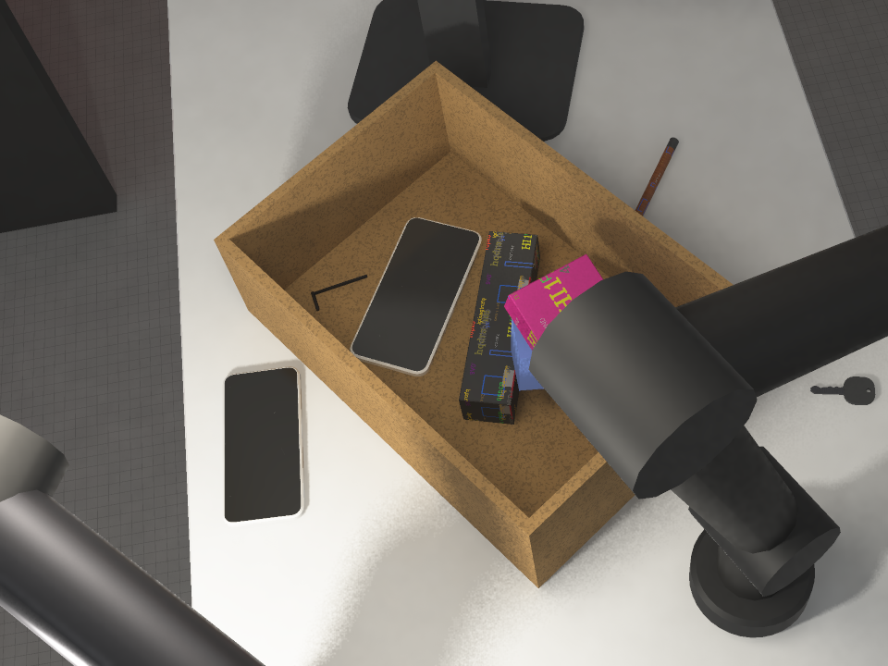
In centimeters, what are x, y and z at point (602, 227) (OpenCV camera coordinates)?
(13.6, -9.1, 114.2)

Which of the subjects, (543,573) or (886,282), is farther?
(543,573)

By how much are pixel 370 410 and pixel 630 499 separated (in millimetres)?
227

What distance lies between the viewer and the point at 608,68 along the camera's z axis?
1.32m

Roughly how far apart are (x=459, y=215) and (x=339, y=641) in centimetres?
41.5

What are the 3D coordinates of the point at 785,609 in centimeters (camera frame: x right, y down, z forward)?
(25.8, 20.8, 100.6)

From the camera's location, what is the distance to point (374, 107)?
52.12 inches

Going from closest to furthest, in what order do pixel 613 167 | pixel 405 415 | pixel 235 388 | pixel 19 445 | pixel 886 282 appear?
pixel 19 445
pixel 886 282
pixel 405 415
pixel 235 388
pixel 613 167

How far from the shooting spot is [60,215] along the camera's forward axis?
8.118 feet

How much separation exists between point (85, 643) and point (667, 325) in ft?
0.94

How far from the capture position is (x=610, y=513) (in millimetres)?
1085

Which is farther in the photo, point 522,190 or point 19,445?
point 522,190

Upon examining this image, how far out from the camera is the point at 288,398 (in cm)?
117.7

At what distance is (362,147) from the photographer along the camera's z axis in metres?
1.19

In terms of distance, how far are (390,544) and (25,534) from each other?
1.846ft

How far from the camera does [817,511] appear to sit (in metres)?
0.92

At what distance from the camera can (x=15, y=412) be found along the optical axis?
7.560ft
